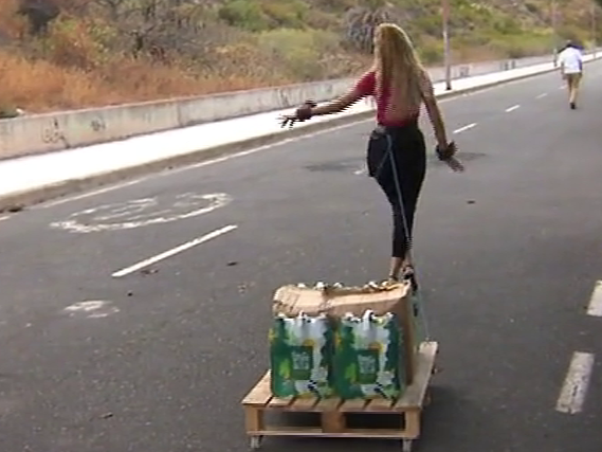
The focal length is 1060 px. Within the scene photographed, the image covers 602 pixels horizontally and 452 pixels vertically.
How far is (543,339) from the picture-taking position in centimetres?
669

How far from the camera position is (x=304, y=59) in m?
41.4

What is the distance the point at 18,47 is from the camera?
28479mm

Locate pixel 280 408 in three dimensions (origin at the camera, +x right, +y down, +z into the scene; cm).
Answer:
(-9, 85, 495)

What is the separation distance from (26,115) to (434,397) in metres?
16.5

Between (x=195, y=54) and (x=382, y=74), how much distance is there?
28974 mm

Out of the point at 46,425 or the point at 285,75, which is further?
the point at 285,75

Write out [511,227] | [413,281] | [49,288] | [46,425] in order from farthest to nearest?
1. [511,227]
2. [49,288]
3. [413,281]
4. [46,425]

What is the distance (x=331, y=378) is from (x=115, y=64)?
85.6 feet

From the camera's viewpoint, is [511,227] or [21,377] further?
[511,227]

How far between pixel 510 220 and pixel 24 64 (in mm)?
17646

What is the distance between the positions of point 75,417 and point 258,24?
143 ft

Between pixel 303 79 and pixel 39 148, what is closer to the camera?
pixel 39 148

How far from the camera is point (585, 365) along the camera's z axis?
6.13 meters

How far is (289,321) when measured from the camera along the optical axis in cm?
497

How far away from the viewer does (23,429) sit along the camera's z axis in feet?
17.9

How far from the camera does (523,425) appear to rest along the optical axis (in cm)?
523

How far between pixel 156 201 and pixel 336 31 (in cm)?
4226

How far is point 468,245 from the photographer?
32.4 ft

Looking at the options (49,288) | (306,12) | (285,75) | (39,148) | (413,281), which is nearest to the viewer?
(413,281)

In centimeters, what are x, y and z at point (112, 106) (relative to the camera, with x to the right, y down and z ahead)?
(-420, -267, 2362)

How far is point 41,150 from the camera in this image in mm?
20179

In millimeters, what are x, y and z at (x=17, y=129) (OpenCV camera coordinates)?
(-5246, -1781, 19566)
